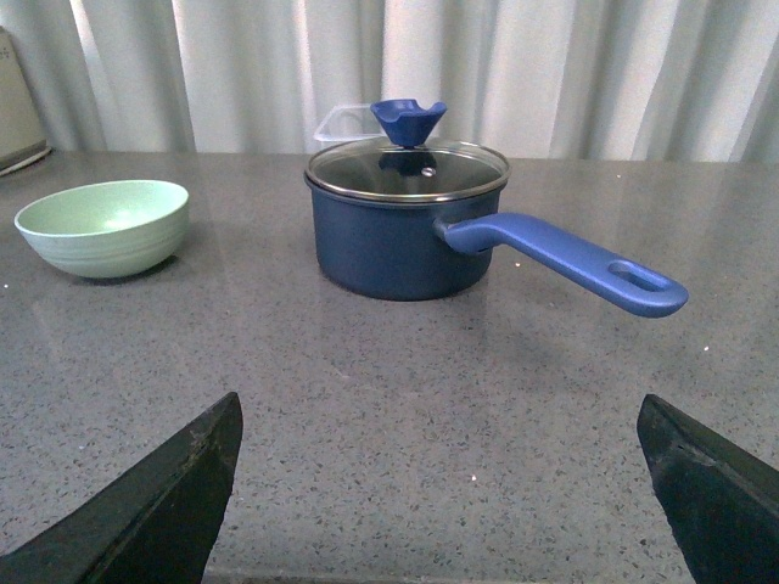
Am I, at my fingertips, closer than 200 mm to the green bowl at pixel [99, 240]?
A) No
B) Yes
A)
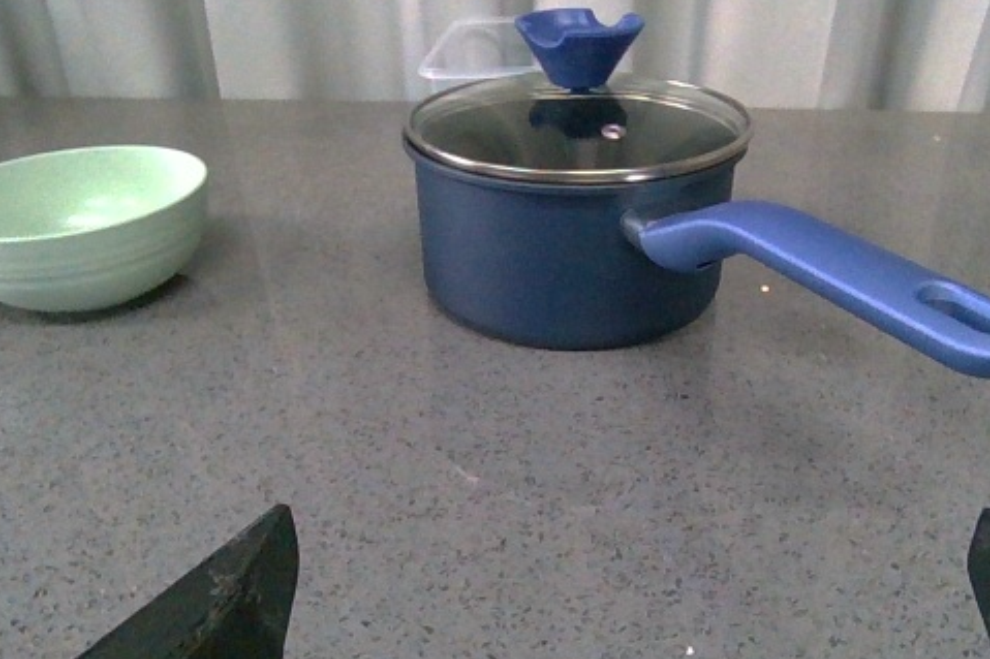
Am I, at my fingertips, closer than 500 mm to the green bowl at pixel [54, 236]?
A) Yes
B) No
A)
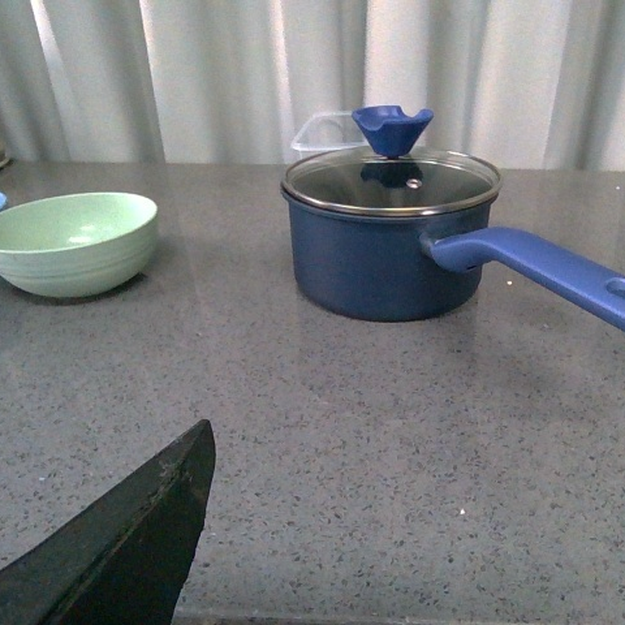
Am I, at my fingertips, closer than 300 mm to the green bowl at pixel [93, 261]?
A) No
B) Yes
A)
